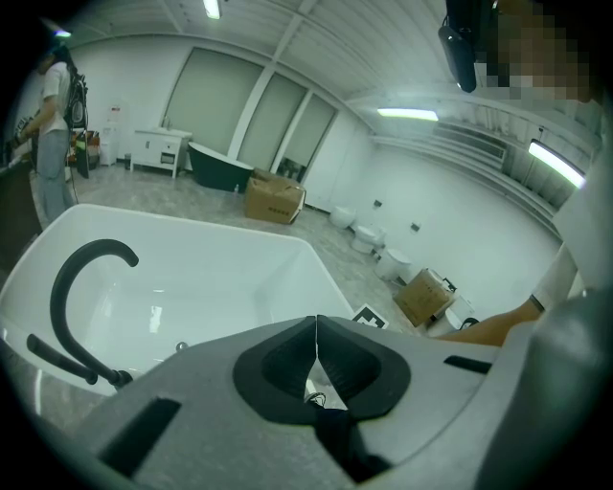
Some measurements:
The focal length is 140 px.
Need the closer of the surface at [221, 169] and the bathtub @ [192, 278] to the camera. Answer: The bathtub @ [192, 278]
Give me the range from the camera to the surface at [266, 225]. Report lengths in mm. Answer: About 2096 millimetres
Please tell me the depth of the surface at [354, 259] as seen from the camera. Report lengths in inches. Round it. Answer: About 100 inches
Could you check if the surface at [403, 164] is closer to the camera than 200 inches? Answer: Yes
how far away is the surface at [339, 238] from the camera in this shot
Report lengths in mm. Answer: About 3043 millimetres
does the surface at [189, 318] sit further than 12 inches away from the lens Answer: Yes
